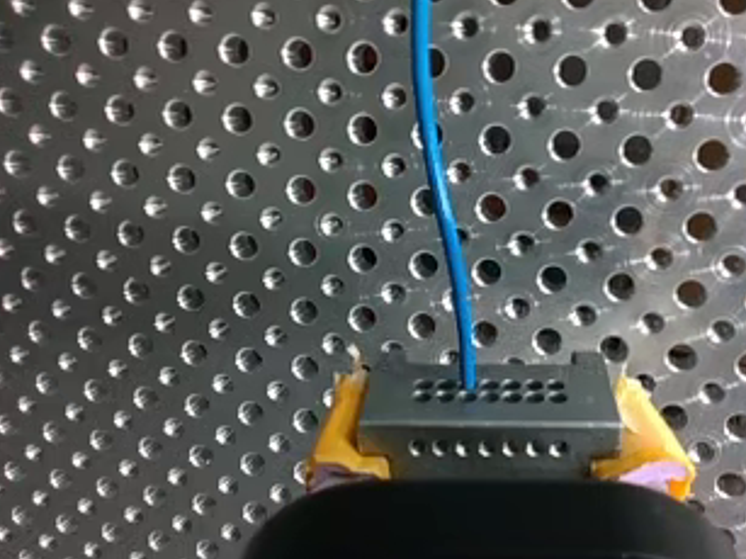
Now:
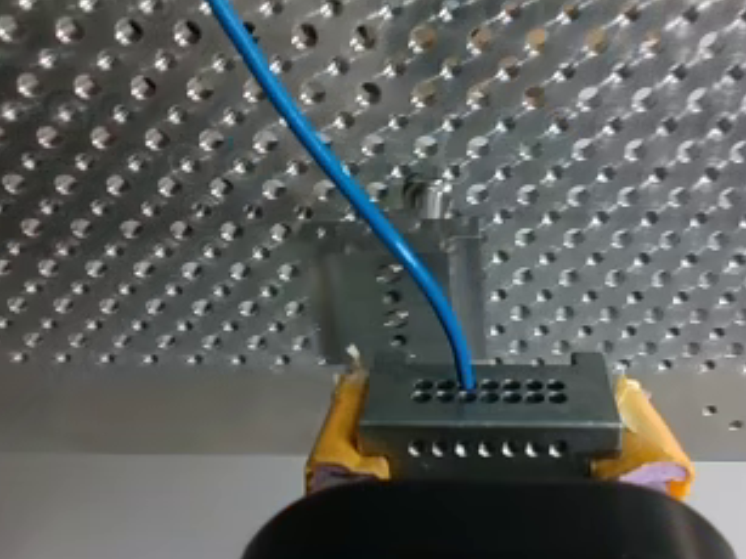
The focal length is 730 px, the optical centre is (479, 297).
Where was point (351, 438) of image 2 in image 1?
on the gripper
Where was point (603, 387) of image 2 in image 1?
on the gripper
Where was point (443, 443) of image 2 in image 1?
moved
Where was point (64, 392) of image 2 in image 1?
out of view
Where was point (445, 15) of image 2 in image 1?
out of view
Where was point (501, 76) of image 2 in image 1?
out of view
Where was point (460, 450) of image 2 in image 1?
moved
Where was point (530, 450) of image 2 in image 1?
moved
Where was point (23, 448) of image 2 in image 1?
out of view
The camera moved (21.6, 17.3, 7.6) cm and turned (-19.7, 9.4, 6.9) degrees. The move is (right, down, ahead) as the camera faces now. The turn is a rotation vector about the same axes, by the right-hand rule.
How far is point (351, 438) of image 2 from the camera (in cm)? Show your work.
In image 1: it moves with the camera, so can't triangulate
Estimated depth ≈ 11.9 cm
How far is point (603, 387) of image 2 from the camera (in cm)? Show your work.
In image 1: it moves with the camera, so can't triangulate
Estimated depth ≈ 12.0 cm
